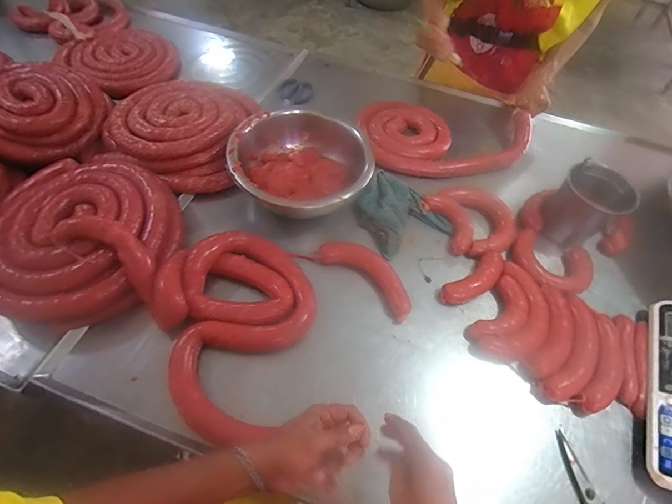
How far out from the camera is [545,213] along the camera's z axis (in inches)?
30.81

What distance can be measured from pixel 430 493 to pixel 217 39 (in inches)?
49.89

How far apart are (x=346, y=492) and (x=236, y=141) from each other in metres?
0.66

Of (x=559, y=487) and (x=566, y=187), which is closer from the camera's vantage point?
(x=559, y=487)

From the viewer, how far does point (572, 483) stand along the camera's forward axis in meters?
0.52

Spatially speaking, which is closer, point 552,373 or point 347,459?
point 347,459

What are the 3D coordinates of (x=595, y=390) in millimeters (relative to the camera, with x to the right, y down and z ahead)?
(419, 224, 572)

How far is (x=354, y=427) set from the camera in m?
0.41

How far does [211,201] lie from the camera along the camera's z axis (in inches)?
30.79

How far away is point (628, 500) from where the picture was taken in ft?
1.69

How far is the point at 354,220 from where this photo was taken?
0.77 meters

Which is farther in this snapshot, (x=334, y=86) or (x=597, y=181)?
(x=334, y=86)

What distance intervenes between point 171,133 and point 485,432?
0.82 metres

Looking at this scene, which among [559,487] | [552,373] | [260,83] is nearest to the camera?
[559,487]

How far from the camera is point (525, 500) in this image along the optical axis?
51.7cm

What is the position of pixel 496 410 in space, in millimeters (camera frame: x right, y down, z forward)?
(267, 263, 588)

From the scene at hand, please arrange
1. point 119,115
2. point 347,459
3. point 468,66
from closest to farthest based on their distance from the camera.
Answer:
point 347,459, point 119,115, point 468,66

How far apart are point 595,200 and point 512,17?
1.632ft

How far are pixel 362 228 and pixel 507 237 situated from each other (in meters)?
0.30

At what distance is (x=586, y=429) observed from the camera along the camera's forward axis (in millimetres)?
573

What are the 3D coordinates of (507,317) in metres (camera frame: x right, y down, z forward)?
(0.312, 0.119, 0.645)

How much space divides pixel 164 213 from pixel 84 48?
67.4 cm

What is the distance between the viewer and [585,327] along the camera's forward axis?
2.095ft
